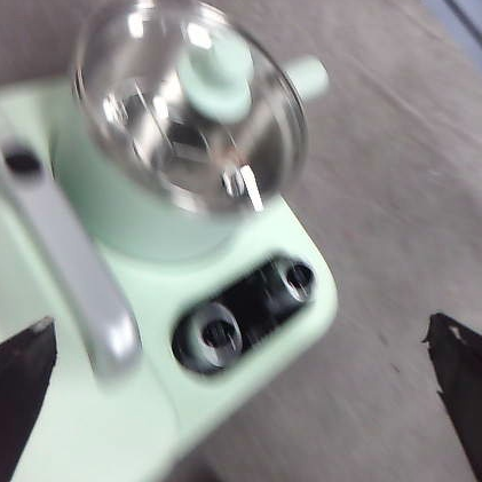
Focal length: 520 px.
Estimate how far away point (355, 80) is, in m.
0.68
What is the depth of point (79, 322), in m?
0.27
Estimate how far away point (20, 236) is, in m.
0.29
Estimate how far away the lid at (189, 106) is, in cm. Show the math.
True span ≈ 15.5 cm
Edges: (97, 14), (275, 192)
Span in the image = √((275 − 97)² + (192 − 14)²) = 252 px
Depth = focal length × true span ÷ span in the image = 520 × 15.5 ÷ 252 = 32.0 cm
